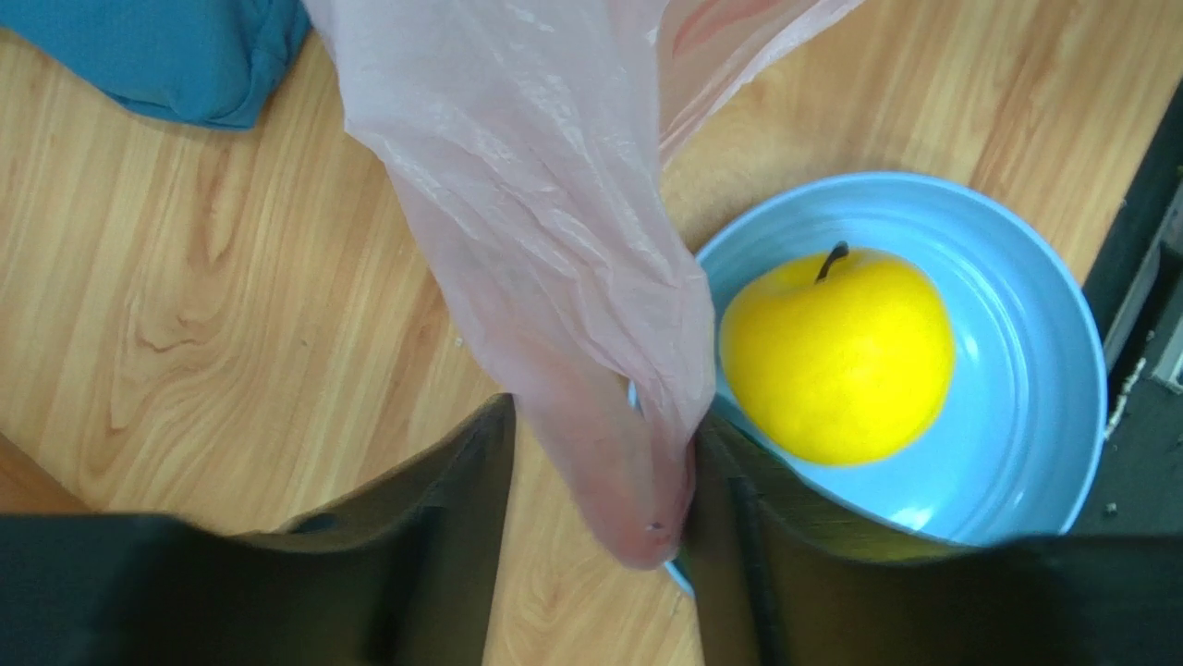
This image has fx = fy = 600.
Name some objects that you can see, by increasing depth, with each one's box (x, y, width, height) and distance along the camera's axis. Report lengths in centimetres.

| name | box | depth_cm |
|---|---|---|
| yellow apple | [719, 242, 236, 223] | 18.8 |
| blue cloth | [0, 0, 310, 130] | 20.5 |
| light blue plate | [697, 173, 410, 372] | 26.8 |

